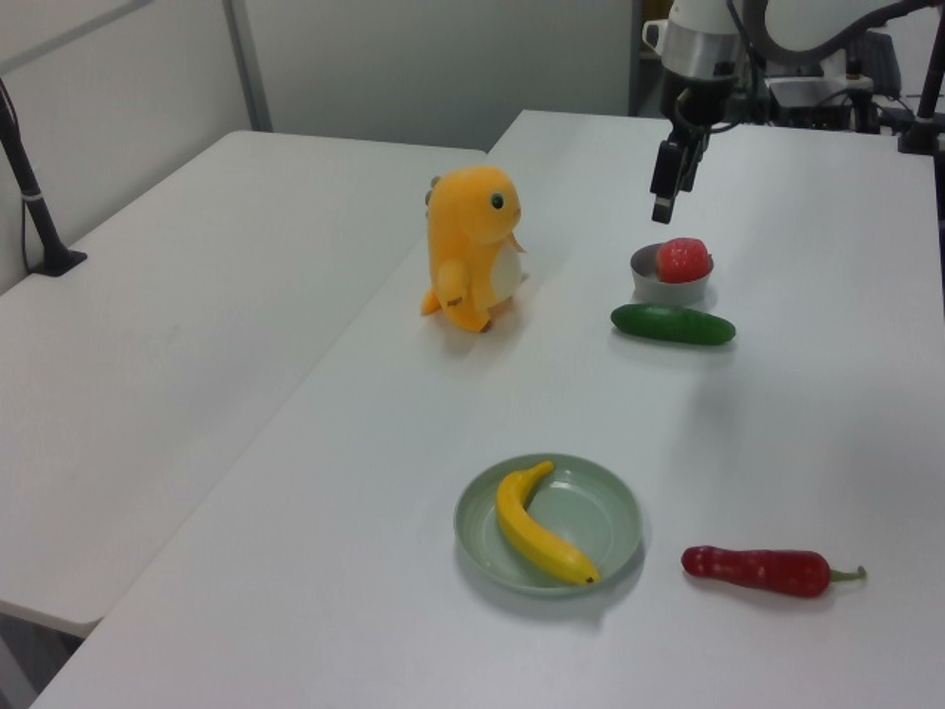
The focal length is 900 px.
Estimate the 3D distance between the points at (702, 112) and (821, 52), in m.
0.17
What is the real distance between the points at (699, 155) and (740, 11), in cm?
19.7
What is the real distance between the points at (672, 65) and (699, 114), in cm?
6.1
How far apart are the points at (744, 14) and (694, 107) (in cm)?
14.4
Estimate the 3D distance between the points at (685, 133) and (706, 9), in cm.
13.4
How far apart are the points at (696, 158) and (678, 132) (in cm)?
10.0
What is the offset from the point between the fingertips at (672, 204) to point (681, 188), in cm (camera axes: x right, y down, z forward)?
1.8, -2.5, 3.1
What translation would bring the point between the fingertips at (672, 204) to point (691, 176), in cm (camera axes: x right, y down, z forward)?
2.7, -3.7, 1.6
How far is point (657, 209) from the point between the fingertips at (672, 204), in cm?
6.0
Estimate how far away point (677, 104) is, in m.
0.98
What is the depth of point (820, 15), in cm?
79.6
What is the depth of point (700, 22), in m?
0.92
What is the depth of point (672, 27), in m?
0.94
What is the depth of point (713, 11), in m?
0.91
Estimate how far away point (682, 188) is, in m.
1.12
